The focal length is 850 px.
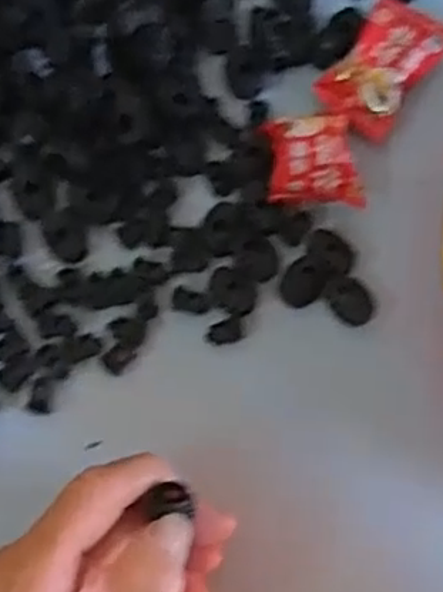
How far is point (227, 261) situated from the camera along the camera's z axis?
0.355 meters

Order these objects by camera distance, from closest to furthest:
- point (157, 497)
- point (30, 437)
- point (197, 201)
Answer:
point (157, 497)
point (30, 437)
point (197, 201)

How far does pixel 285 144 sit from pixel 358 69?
2.05 inches

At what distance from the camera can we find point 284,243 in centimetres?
36.6

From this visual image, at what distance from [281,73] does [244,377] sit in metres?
0.137

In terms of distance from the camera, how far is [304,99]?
381mm

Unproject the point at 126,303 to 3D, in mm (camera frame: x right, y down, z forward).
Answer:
(-39, 4, 351)

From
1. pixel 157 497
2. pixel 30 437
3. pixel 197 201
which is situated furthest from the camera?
pixel 197 201

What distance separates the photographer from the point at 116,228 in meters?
0.359

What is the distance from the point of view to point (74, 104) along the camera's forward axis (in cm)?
35.7

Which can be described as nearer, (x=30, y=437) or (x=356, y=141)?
(x=30, y=437)

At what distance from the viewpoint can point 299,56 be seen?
38.2 cm

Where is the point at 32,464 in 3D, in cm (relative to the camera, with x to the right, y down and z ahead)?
(-7.4, 6.6, 33.0)

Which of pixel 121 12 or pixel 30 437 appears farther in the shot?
pixel 121 12

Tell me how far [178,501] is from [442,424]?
127mm

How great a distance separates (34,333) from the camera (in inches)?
13.51

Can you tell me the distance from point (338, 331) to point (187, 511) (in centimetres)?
11.1

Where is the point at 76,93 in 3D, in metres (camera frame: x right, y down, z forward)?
(-0.058, -0.080, 0.358)

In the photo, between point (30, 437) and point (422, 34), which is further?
point (422, 34)

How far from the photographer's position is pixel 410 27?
38.5 centimetres

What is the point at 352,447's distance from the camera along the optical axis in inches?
13.64
